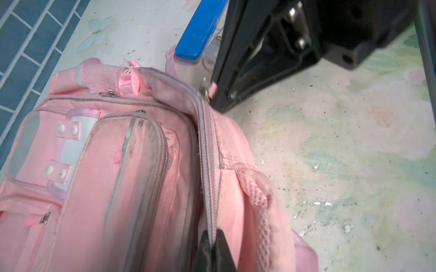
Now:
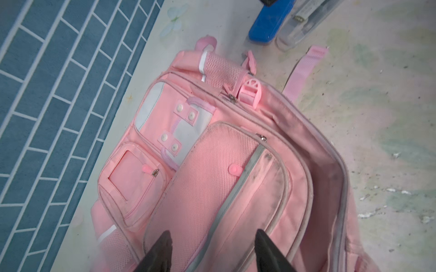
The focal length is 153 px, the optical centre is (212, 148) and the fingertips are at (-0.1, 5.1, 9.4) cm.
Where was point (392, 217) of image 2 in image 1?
[321, 231]
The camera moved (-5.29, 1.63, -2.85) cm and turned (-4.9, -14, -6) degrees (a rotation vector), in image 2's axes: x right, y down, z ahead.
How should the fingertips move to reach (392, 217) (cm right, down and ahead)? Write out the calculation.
Same point in image 1: (321, 231)
Lens distortion: small
With the camera's turn undone = (321, 231) rotated by (4.9, 14, 6) degrees = (371, 246)
Disparity in y = 246 − 217 = 29 px
Pixels from centre = 246 − 148 = 98 px
Depth = (focal length × move down − pixels from centre × move ahead) ÷ disparity = (153 × 1.63 − 98 × (-2.85)) ÷ 29 = (249.39 − (-279.3)) ÷ 29 = 528.69 ÷ 29 = 18.2 cm
Right of the camera ≈ 21.6 cm
Down from the camera ≈ 7.6 cm
From the fingertips = (right, down, depth) − fingertips = (21.6, 7.6, 18.2) − (-0.1, 5.1, 9.4) = (21.7, 2.5, 8.8) cm
Between the fingers? no
